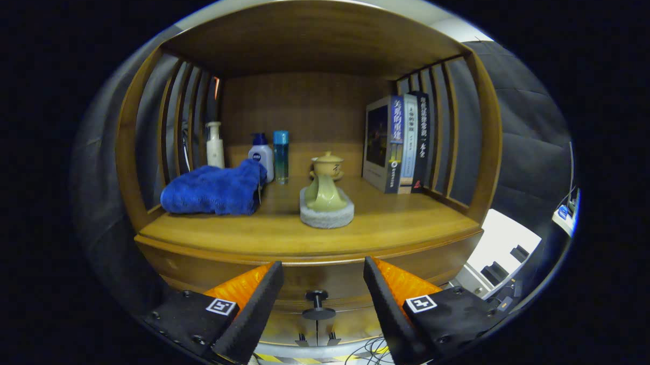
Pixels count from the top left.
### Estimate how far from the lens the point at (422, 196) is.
Depth: 0.330 metres.

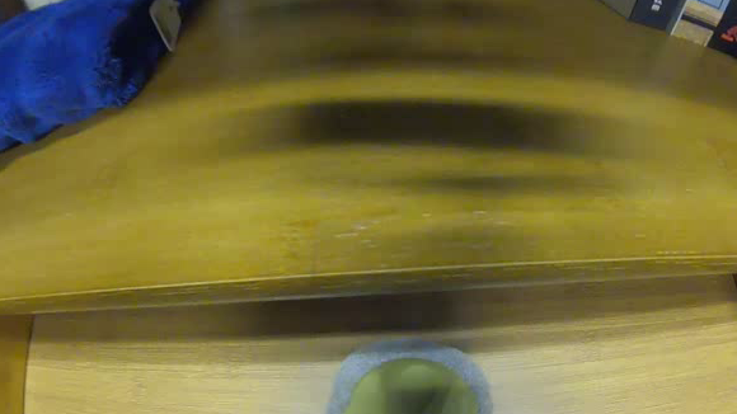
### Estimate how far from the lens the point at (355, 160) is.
Depth: 0.109 metres.

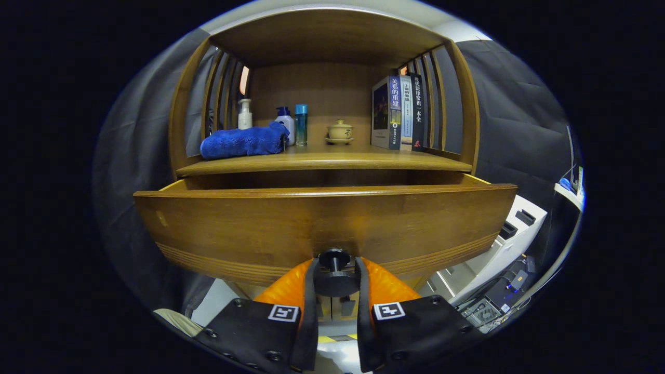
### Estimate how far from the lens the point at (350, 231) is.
Depth: 0.133 metres.

